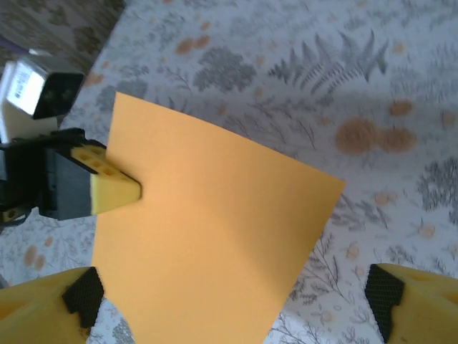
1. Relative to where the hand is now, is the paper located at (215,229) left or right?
left
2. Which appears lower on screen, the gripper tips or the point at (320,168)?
the gripper tips
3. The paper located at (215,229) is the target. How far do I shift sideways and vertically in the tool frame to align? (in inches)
0.5 left; 2.0 down
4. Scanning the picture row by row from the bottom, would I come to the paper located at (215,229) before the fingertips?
no
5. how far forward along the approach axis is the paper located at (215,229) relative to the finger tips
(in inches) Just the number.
3.7
